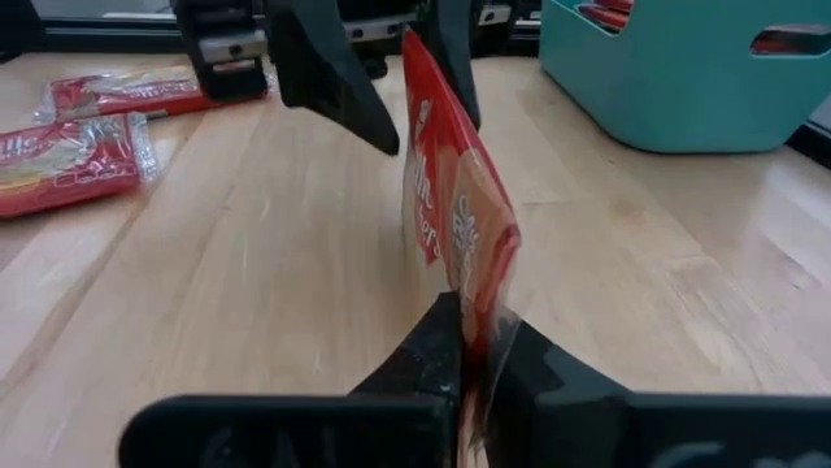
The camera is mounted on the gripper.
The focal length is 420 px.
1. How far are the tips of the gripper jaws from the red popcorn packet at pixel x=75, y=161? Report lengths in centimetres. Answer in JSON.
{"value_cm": 27.9}
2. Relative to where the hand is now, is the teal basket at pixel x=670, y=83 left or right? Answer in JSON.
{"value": "right"}
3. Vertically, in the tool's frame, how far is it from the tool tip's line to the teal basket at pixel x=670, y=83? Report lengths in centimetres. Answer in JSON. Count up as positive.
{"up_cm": 5.3}
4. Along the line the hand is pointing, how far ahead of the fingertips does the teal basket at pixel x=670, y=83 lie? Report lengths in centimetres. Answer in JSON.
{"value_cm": 20.8}
